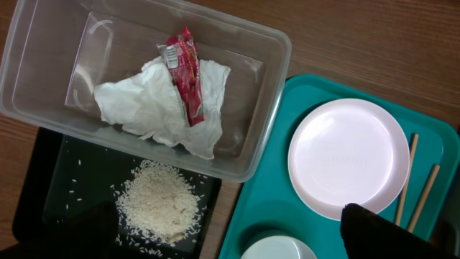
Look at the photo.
Should you shift left or right to be lined up with the white plate located at (348, 155)? Return JSON. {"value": "right"}
what sideways move puts the gripper in line with the black tray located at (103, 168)? [meters] Return JSON. Use signs: + is right. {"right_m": -0.203}
How much reach is still needed along the approach axis to get level with the black tray? [meters] Return JSON. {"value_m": 0.232}
